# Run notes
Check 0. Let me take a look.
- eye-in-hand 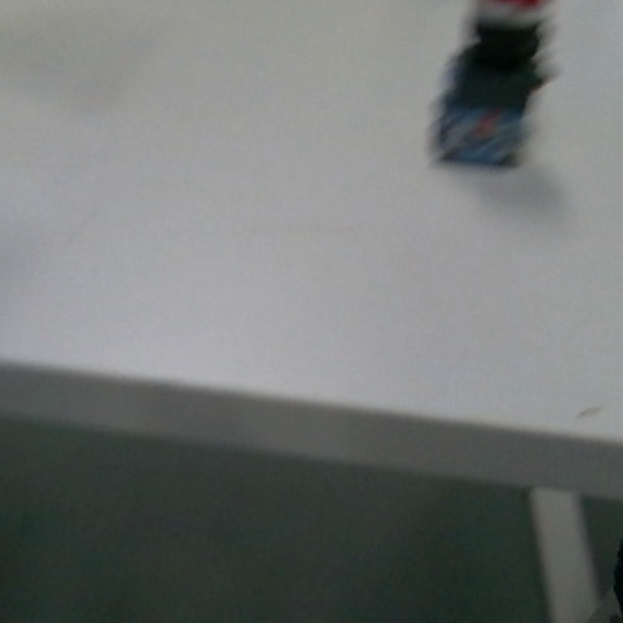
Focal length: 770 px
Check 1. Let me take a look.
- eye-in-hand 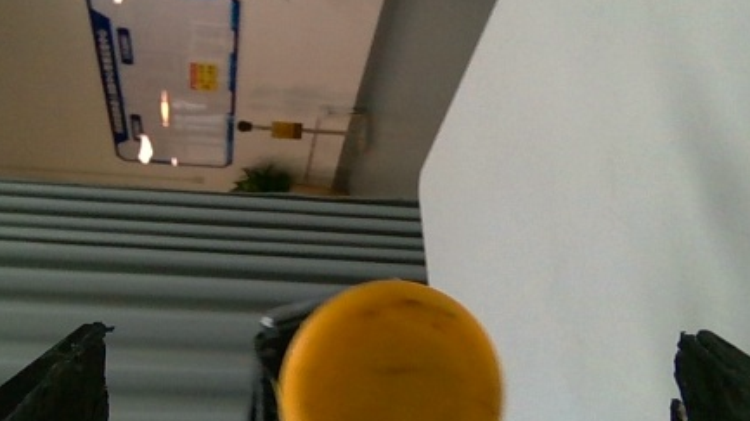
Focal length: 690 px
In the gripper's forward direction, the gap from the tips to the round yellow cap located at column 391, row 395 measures 13 mm.
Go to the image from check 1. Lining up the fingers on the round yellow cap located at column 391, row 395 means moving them 5 mm to the right and 24 mm down.
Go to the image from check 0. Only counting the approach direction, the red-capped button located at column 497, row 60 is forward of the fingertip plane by 253 mm.
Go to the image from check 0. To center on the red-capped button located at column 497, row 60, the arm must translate right.
